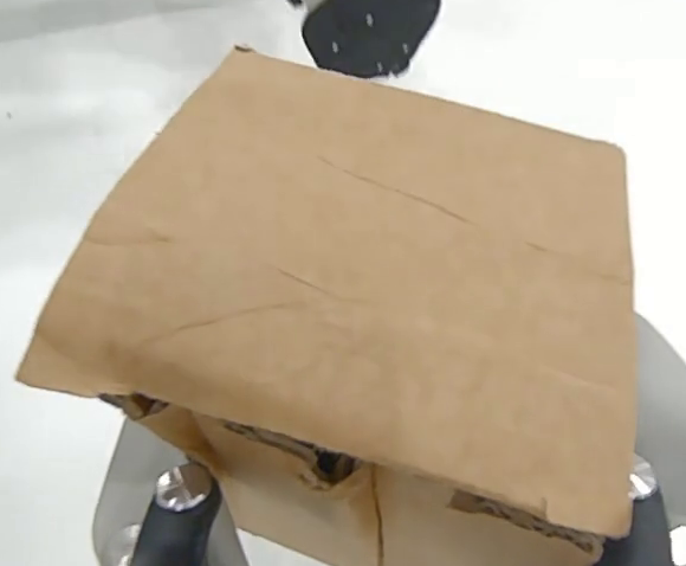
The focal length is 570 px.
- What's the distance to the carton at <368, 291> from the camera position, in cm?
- About 8.2 cm from the camera.
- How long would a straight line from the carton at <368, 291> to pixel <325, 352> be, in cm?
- Around 1.2 cm, point to point.
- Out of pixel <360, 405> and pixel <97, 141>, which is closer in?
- It's pixel <360, 405>.
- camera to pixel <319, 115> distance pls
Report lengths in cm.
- Its depth is about 10.7 cm.
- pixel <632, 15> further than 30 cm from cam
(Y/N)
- Y
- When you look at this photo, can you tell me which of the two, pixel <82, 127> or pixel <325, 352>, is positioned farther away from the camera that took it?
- Pixel <82, 127> is further away.
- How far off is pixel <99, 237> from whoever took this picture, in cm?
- Pixel <99, 237> sits about 8.7 cm away.
